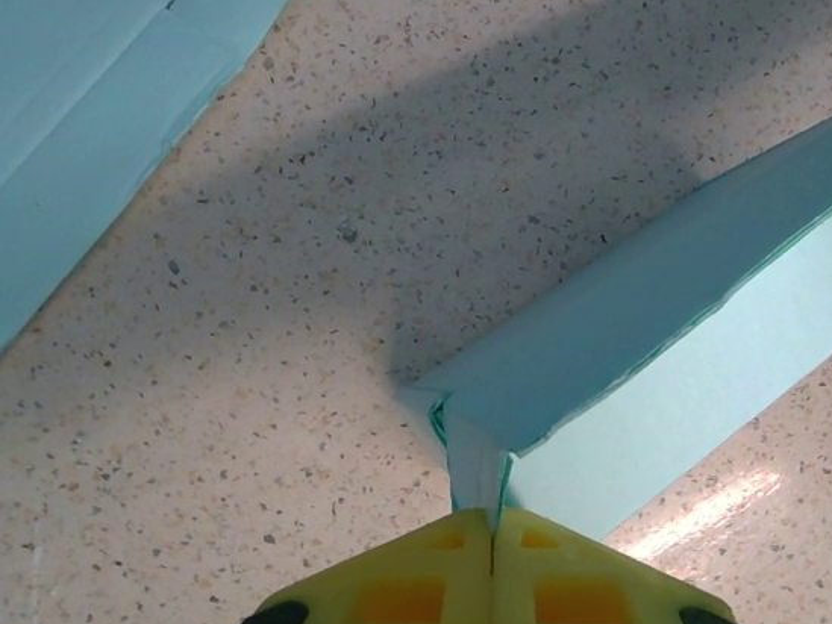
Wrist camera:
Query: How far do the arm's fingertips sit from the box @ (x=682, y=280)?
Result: 6.4cm
